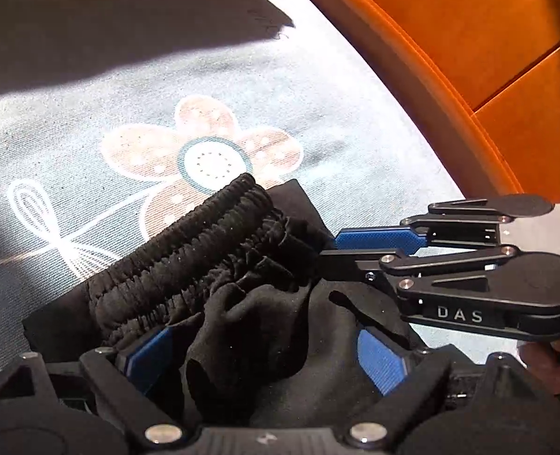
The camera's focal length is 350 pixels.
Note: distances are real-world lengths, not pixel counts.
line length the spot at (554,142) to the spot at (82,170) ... 51.0 cm.
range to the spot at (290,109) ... 34.6 cm.
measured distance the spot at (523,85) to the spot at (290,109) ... 30.8 cm.
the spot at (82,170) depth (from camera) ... 22.6 cm.
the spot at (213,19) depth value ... 36.3 cm.
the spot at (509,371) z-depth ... 7.4 cm.
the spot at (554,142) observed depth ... 33.4 cm.
